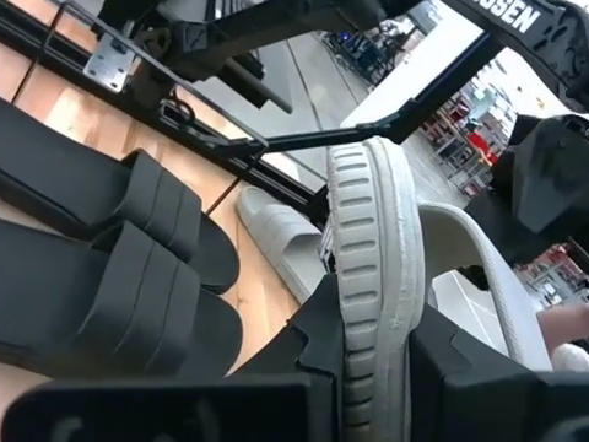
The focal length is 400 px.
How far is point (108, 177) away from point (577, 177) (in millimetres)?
376

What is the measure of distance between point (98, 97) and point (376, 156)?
0.597m

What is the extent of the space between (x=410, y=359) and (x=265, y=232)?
1.766 ft

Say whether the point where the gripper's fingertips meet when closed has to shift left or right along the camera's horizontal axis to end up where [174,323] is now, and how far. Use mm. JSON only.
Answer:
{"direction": "left", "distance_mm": 104}

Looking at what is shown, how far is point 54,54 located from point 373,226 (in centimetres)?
61.1

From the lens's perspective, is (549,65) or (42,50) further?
(42,50)

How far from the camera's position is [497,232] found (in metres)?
0.229

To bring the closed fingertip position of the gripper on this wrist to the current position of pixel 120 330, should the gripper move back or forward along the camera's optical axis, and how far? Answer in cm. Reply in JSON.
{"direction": "forward", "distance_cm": 15.0}

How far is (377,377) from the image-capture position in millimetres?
77

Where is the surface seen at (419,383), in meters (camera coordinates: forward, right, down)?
(0.071, 0.023, 0.030)

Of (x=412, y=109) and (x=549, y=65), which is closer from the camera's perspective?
(x=549, y=65)

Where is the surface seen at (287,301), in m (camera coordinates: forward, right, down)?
(0.568, -0.009, 0.115)

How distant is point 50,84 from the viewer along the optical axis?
21.14 inches

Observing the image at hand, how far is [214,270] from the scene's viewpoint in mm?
393

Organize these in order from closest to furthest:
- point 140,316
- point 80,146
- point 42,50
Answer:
point 140,316 → point 80,146 → point 42,50

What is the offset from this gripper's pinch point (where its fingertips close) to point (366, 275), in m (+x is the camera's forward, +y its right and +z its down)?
(-0.026, -0.003, -0.009)

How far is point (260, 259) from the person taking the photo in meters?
0.589

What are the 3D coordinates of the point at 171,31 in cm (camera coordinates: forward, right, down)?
(54.0, -16.2, -25.1)

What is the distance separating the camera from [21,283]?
27.8 centimetres

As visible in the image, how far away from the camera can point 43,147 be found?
361mm

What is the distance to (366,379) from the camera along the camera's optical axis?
3.05 inches

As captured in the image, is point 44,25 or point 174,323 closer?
point 174,323

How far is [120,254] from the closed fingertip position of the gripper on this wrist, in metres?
0.225

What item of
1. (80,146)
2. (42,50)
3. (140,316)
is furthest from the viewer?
(42,50)

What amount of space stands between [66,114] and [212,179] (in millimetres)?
213

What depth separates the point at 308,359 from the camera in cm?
6.2

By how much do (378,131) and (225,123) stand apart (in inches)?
12.07
